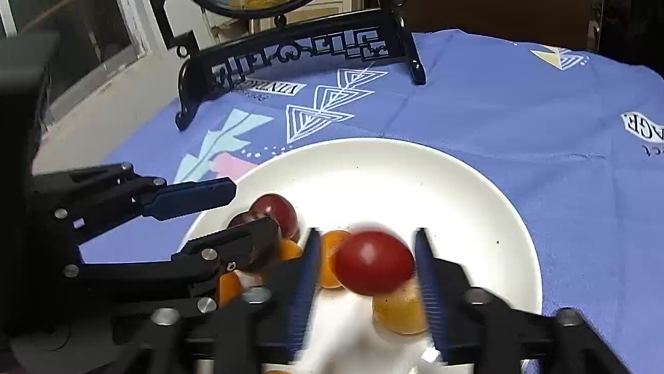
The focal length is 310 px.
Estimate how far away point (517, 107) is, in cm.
33.9
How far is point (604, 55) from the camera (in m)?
0.751
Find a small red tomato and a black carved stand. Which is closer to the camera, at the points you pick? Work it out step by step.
Small red tomato: pixel (373, 262), depth ≈ 9.8 cm
Black carved stand: pixel (368, 36), depth ≈ 45.1 cm
Comparison: 9.8 < 45.1
Closer to the camera: small red tomato
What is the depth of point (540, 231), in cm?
21.0
